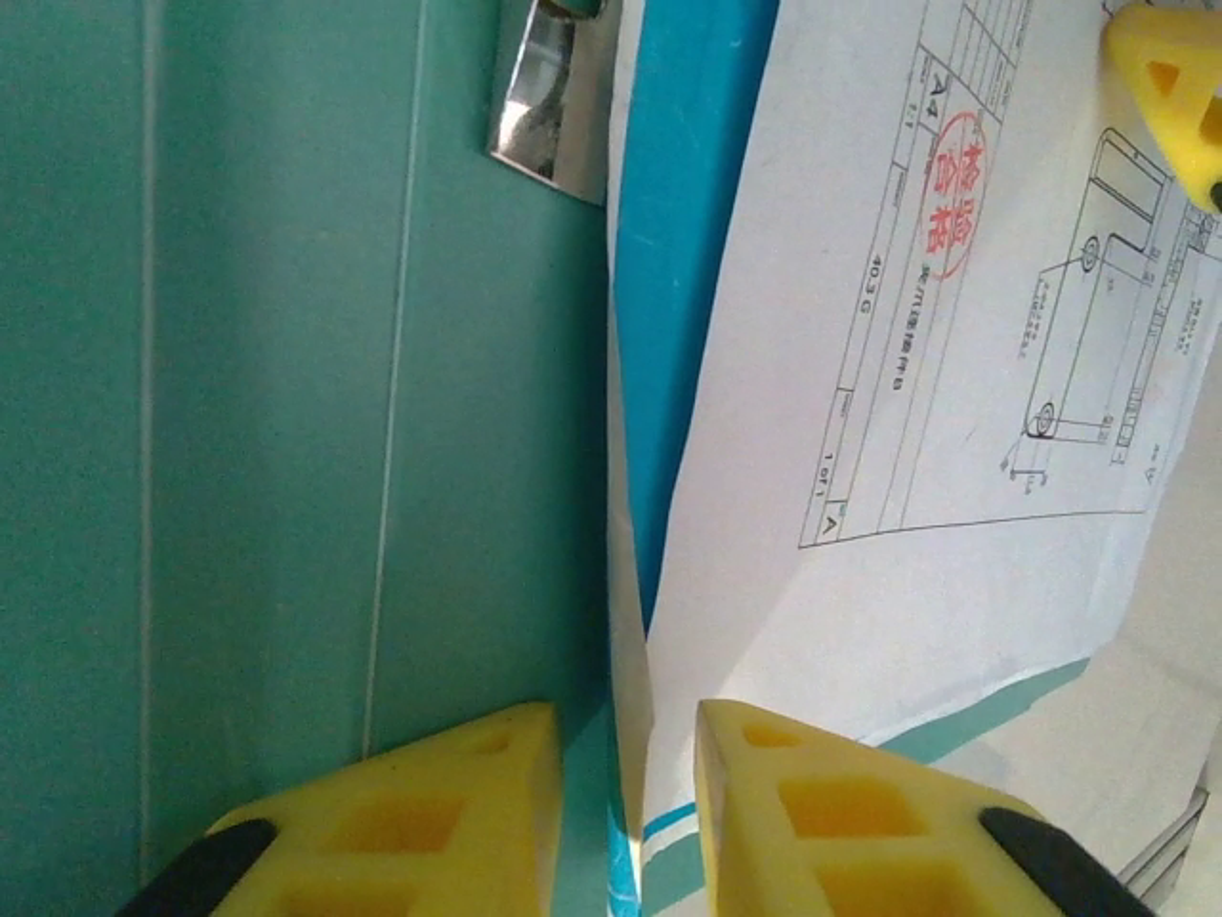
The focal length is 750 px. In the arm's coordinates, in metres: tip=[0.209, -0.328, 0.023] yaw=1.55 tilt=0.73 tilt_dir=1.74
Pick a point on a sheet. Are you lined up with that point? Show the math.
Sheet: pixel (965, 325)
Where the gripper would land if it went straight down: (624, 737)
Offset right in the picture ~ 0.081 m
Offset up in the picture ~ 0.043 m
Picture right, in the arm's axes = (cos(yaw), sin(yaw)) = (cos(1.55), sin(1.55)) = (0.021, 1.000)
Picture up, in the arm's axes = (-sin(yaw), cos(yaw)) = (-1.000, 0.021)
Move = offset right * picture right + offset up * picture up = 0.081 * (0.021, 1.000) + 0.043 * (-1.000, 0.021) = (-0.041, 0.082) m
Goal = tip + move = (0.209, -0.328) + (-0.041, 0.082) = (0.168, -0.246) m
Distance to move = sqrt((-0.041)**2 + 0.082**2) = 0.092 m
Lined up (within 0.02 m)? 0.092 >= 0.02, so no
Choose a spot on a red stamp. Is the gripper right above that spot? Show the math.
Red stamp: pixel (961, 153)
Where the gripper would land if it went straight down: (624, 737)
Offset right in the picture ~ 0.073 m
Offset up in the picture ~ 0.071 m
Picture right, in the arm's axes = (cos(yaw), sin(yaw)) = (cos(1.55), sin(1.55)) = (0.021, 1.000)
Picture up, in the arm's axes = (-sin(yaw), cos(yaw)) = (-1.000, 0.021)
Move = offset right * picture right + offset up * picture up = 0.073 * (0.021, 1.000) + 0.071 * (-1.000, 0.021) = (-0.069, 0.074) m
Goal = tip + move = (0.209, -0.328) + (-0.069, 0.074) = (0.140, -0.254) m
Distance to move = sqrt((-0.069)**2 + 0.074**2) = 0.101 m
Lined up (within 0.02 m)? 0.101 >= 0.02, so no
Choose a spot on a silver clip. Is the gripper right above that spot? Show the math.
Silver clip: pixel (558, 52)
Where the gripper would land if it went straight down: (624, 737)
Offset right in the picture ~ -0.004 m
Offset up in the picture ~ 0.077 m
Picture right, in the arm's axes = (cos(yaw), sin(yaw)) = (cos(1.55), sin(1.55)) = (0.021, 1.000)
Picture up, in the arm's axes = (-sin(yaw), cos(yaw)) = (-1.000, 0.021)
Move = offset right * picture right + offset up * picture up = -0.004 * (0.021, 1.000) + 0.077 * (-1.000, 0.021) = (-0.077, -0.002) m
Goal = tip + move = (0.209, -0.328) + (-0.077, -0.002) = (0.132, -0.330) m
Distance to move = sqrt((-0.077)**2 + (-0.002)**2) = 0.077 m
Lined up (within 0.02 m)? 0.077 >= 0.02, so no
